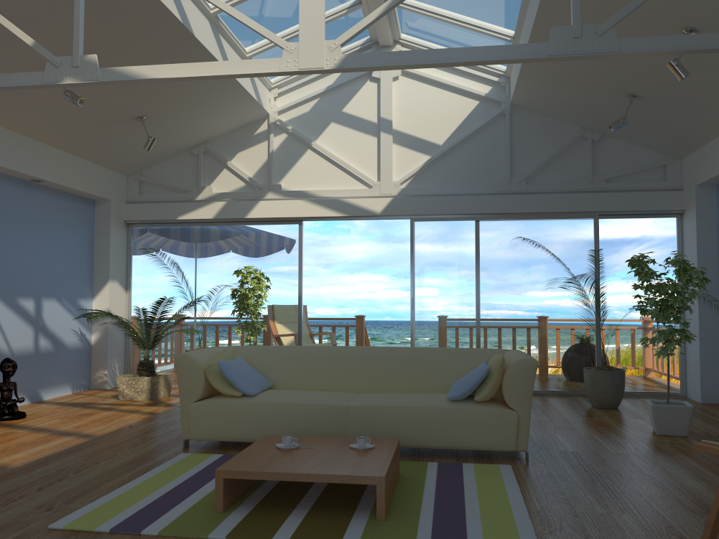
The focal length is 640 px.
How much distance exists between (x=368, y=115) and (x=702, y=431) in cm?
471

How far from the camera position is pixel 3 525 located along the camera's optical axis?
9.28 feet

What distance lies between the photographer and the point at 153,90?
6005 millimetres

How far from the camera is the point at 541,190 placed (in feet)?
23.2

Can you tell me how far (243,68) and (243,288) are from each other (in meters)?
3.81

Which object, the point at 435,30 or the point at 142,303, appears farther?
the point at 142,303

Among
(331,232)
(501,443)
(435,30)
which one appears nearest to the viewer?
(501,443)

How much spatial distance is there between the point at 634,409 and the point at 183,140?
560cm

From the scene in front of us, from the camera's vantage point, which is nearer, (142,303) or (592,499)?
(592,499)

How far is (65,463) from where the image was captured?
154 inches

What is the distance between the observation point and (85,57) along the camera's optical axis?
11.9 feet

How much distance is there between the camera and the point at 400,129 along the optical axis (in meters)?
7.40

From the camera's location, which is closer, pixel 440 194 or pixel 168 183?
pixel 440 194

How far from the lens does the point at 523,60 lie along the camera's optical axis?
3258 millimetres

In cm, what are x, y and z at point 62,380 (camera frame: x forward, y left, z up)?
(681, 319, -119)

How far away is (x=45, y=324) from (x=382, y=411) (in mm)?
4181

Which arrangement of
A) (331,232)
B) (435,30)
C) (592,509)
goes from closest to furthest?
(592,509) → (435,30) → (331,232)

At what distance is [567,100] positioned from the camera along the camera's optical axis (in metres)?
6.46

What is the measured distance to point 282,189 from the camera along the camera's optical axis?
756 centimetres

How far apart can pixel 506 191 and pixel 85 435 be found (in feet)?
16.0

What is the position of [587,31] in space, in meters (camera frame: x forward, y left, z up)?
(3.22, -1.15, 1.20)

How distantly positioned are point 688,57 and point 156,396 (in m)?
5.68

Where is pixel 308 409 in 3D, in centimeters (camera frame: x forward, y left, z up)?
(417, 33, -92)
